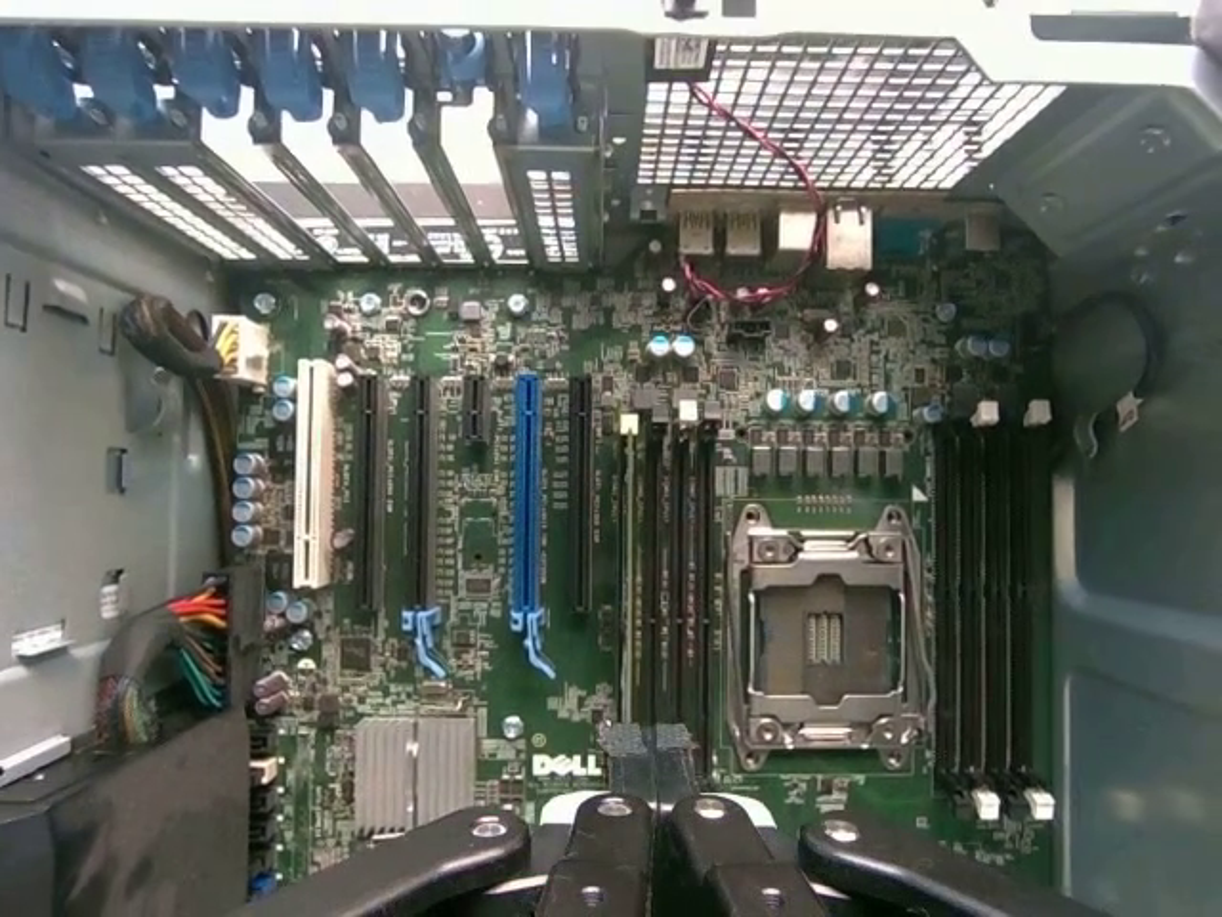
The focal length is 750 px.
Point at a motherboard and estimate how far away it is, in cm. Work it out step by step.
Position in the image: (554, 511)
Opposite edges: (266, 564), (1039, 554)
Span in the image = √((1039 - 266)² + (564 - 554)²) = 773 px
True span ≈ 30.3 cm
Distance = focal length · true span / span in the image = 750 · 30.3 / 773 = 29.4 cm
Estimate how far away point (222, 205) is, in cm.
23.1
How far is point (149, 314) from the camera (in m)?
0.23
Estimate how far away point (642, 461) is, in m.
0.29
